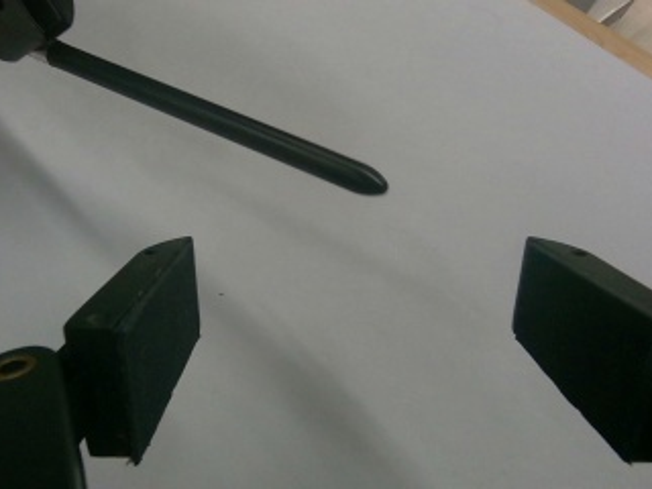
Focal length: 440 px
Question: What's the depth of the surface at (x=56, y=176) in this frame, in mm?
Answer: 172

Question: Is the surface at (x=457, y=269) farther from the camera than the surface at (x=100, y=324)? (yes/no)
Answer: yes

Question: At what distance from the camera does the surface at (x=294, y=90) appear, in mm?
Answer: 234

Question: Please identify which of the surface at (x=530, y=141) and the surface at (x=1, y=253) is nearest the camera.
Answer: surface at (x=1, y=253)

